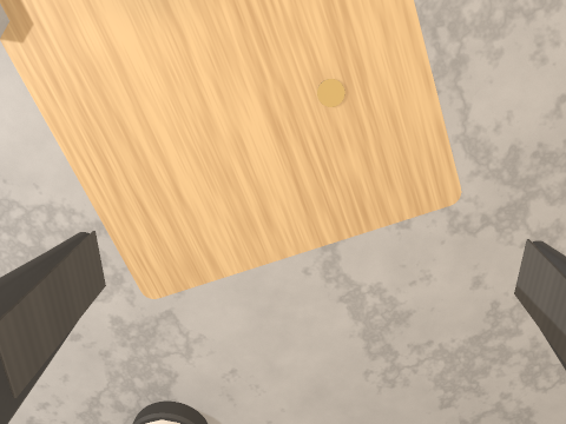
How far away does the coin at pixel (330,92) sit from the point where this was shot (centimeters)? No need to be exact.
38
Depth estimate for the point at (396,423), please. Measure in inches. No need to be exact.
20
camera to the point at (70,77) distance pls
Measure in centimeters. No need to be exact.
39
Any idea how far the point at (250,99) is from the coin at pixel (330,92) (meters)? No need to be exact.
0.07
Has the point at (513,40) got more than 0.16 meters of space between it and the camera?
Yep
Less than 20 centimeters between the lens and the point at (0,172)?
Nope
